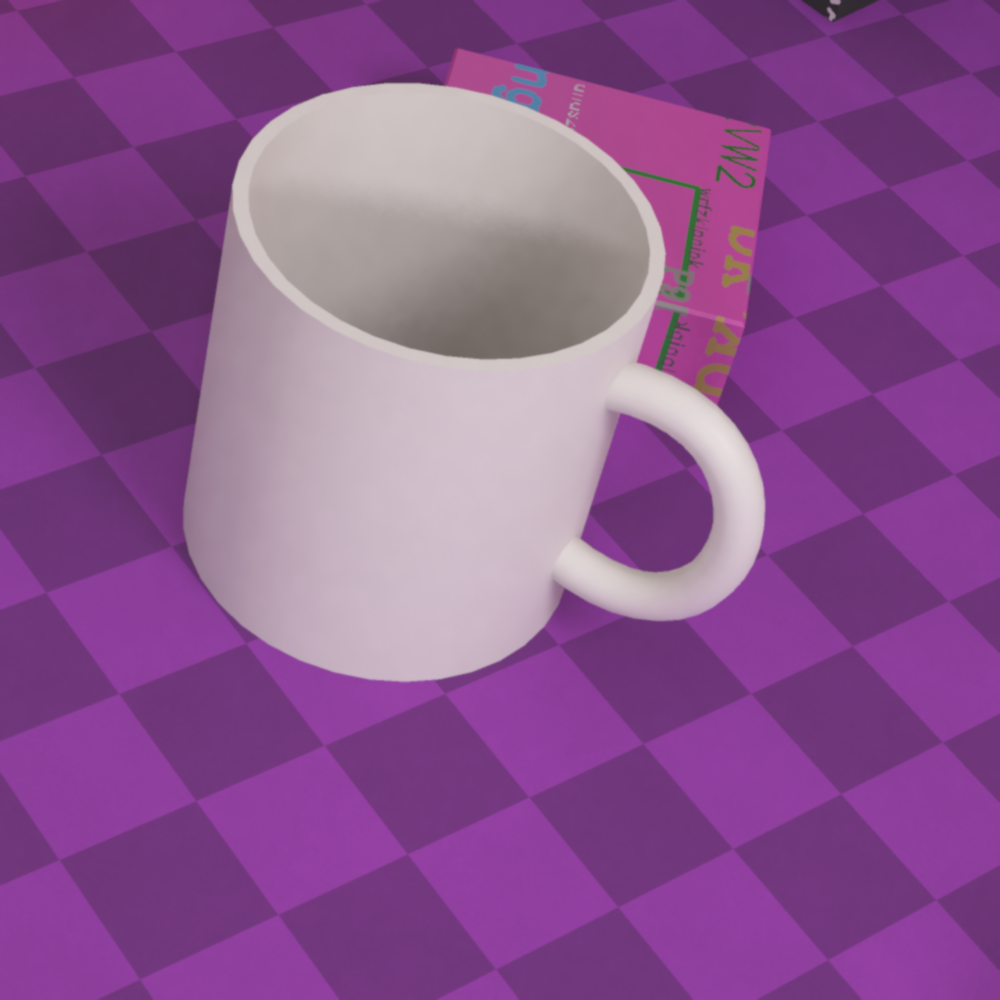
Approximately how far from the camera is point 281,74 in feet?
2.129

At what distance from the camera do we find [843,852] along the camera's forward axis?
0.507 metres

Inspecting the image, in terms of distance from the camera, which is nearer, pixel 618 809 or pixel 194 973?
pixel 194 973

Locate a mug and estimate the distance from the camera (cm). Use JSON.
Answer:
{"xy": [421, 455], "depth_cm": 46.9}

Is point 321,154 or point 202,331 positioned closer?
point 321,154

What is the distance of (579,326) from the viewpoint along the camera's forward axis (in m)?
0.527

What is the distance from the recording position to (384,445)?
0.468m

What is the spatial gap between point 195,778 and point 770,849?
11.5 centimetres

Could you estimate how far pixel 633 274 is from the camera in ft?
1.638

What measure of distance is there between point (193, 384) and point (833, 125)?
211 mm

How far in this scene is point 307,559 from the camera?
49.4 centimetres

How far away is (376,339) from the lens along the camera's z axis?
454mm

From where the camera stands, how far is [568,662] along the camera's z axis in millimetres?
528

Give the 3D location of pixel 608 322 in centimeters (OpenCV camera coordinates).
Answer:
(2.2, -3.6, 51.4)

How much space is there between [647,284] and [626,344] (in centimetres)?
1.4

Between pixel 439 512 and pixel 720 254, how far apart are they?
5.50 inches

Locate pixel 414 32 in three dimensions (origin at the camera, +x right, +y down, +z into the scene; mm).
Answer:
(-23, -124, 673)

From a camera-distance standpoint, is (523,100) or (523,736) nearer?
(523,736)
